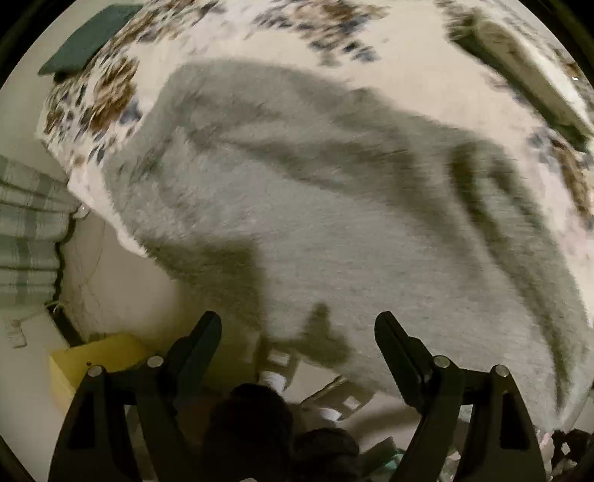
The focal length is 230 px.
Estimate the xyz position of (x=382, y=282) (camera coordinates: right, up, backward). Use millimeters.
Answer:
(72, -35, -186)

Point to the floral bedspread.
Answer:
[409, 49]

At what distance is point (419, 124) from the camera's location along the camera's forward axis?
181mm

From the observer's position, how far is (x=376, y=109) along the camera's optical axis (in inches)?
7.36

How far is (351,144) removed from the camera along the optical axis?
0.653 ft

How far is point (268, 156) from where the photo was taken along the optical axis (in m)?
0.205

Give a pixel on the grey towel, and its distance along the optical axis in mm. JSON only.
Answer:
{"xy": [332, 219], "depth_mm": 195}

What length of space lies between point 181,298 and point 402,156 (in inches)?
27.62

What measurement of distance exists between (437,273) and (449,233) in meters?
0.040

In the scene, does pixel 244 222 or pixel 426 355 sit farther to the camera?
pixel 244 222

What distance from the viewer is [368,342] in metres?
0.183

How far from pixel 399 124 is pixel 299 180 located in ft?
0.363

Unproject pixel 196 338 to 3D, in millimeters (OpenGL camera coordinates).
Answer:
(-41, -39, -83)

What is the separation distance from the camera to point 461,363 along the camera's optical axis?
17.0 centimetres

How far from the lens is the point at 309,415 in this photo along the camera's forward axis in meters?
0.559

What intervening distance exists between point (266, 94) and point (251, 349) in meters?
0.638

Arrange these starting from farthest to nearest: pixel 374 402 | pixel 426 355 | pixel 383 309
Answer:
pixel 374 402
pixel 383 309
pixel 426 355

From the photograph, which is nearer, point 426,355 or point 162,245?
point 426,355

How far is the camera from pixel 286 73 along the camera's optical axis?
0.675 ft
